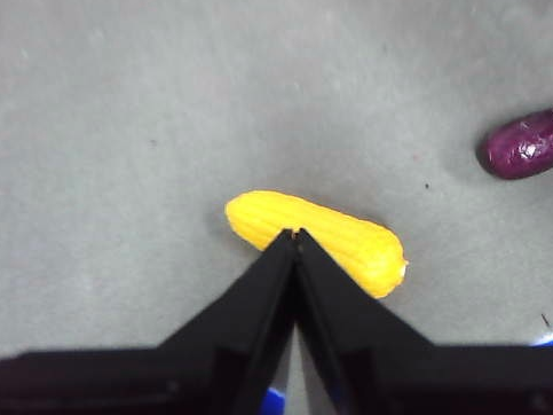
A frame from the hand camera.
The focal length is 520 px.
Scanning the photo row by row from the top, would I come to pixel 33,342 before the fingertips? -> No.
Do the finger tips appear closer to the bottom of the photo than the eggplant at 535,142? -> Yes.
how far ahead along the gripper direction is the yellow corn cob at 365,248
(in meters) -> Estimated 0.189 m.
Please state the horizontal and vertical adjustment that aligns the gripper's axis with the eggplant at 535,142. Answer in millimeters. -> To center the eggplant at 535,142 on the tool axis, the gripper moves 165 mm to the right and 56 mm down.
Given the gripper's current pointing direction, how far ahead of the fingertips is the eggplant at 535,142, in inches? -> Still 9.1 in.
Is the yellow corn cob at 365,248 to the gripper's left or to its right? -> Looks like right.
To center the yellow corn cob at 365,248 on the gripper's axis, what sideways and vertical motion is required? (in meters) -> The gripper should go 0.046 m to the right and 0.114 m down.
